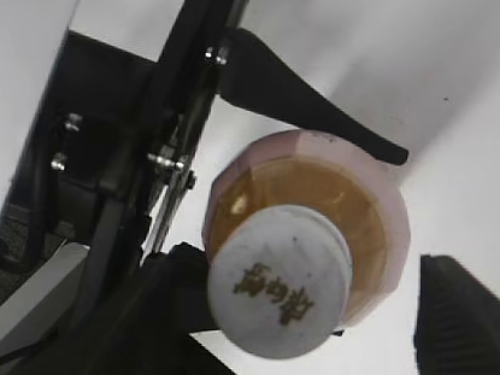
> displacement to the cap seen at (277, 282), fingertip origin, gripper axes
0.4 cm to the left, 0.8 cm up and 0.4 cm back
